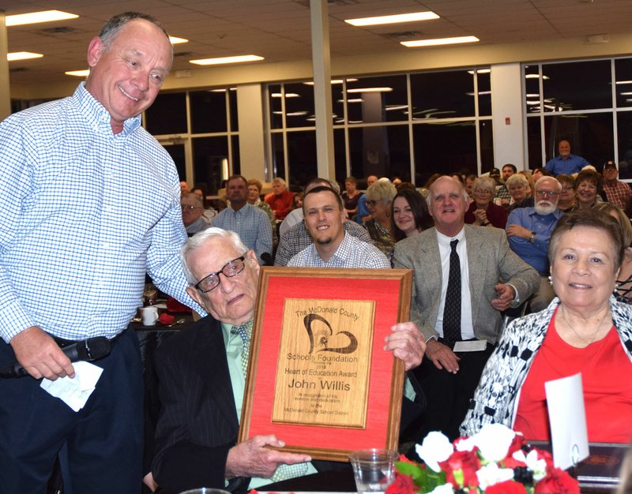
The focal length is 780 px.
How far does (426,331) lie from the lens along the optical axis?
4395 millimetres

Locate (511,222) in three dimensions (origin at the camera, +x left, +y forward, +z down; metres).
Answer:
(-1.69, 6.68, -0.21)

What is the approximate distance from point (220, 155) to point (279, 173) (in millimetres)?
1542

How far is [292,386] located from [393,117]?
1599cm

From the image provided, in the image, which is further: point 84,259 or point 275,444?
point 84,259

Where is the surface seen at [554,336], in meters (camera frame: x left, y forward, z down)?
(-0.80, 2.60, 0.30)

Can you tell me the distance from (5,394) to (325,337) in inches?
37.4

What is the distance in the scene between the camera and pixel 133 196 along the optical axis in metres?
2.33

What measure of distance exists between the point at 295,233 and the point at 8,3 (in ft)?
19.7

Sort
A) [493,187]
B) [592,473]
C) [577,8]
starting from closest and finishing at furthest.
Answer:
[592,473]
[493,187]
[577,8]

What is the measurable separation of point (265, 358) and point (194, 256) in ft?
1.94

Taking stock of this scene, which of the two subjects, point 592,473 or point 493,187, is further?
point 493,187

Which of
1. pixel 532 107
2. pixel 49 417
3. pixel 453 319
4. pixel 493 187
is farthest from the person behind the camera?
pixel 532 107

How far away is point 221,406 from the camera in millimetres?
2250

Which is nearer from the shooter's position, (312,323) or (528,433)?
(312,323)

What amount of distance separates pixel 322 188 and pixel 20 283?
3172 mm

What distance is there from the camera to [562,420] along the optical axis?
1.31 metres

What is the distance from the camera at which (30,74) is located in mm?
16594

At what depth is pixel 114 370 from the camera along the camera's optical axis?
7.52 feet

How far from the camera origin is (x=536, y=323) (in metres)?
2.62

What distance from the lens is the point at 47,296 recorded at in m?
2.17

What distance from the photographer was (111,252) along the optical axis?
2.24 m

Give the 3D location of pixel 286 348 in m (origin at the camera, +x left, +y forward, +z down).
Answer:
(0.07, 1.93, 0.25)
